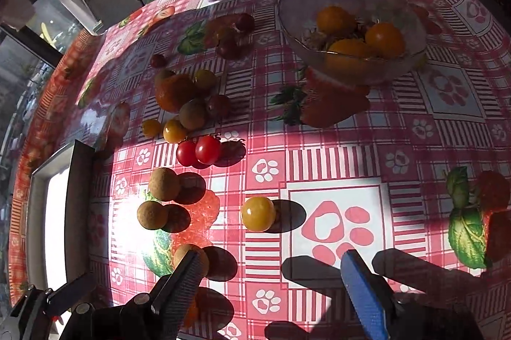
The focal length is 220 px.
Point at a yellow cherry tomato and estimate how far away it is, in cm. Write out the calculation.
Position in the image: (257, 211)
Endpoints: (258, 196), (258, 231)
Apparent size = 231 - 196 = 35 px
True size ~ 2.2 cm
Distance = focal length * true size / apparent size = 220 * 2.2 / 35 = 13.8 cm
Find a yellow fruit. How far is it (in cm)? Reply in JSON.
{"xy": [152, 126], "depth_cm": 18.9}
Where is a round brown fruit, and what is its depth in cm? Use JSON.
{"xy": [164, 182], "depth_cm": 15.8}
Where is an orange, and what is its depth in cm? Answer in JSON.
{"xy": [334, 21], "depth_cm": 15.2}
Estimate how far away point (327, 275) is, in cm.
13.9
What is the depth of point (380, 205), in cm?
14.1
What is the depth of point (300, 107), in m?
0.170
